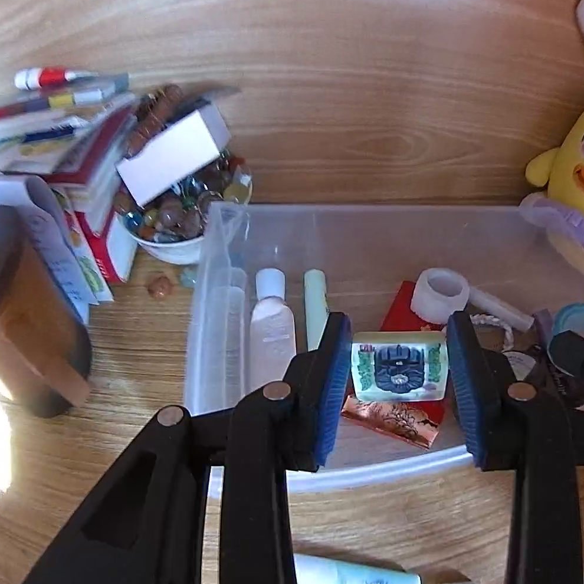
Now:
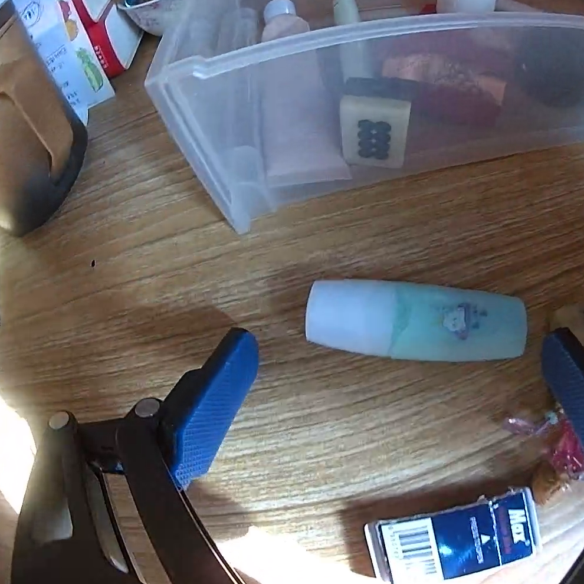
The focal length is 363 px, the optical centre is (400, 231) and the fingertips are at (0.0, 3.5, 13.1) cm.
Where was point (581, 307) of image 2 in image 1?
out of view
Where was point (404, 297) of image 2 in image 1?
[342, 572]
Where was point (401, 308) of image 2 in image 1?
[340, 579]
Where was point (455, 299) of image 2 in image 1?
[374, 577]
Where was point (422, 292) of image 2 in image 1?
[353, 570]
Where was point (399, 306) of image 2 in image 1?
[339, 578]
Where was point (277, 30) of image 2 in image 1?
[266, 316]
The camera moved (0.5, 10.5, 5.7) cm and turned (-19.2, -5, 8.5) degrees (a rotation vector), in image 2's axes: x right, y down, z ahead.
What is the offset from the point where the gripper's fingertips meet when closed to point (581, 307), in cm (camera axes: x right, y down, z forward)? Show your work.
Match in image 1: out of view, so can't triangulate
Depth ≈ 11.5 cm
Right of the camera ≈ 6.4 cm
Down from the camera ≈ 2.7 cm
From the fingertips = (right, down, depth) - fingertips = (6.4, 2.7, 11.5) - (0.0, 3.5, 13.1) = (6.4, -0.8, -1.6) cm
Is that point where the fingertips would close? no
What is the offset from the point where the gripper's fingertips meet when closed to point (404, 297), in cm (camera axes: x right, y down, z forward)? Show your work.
Match in image 1: (342, 572)
Lens distortion: too large to triangulate
Depth ≈ 11.3 cm
Right of the camera = (x - centre x) × depth / focal length = (404 - 400) × 11.3 / 363 = 0.1 cm
Down from the camera = (y - centre y) × depth / focal length = (297 - 231) × 11.3 / 363 = 2.1 cm
From the fingertips = (right, down, depth) - fingertips = (0.1, 2.1, 11.3) - (0.0, 3.5, 13.1) = (0.1, -1.4, -1.8) cm
Is that point where the fingertips would close? no
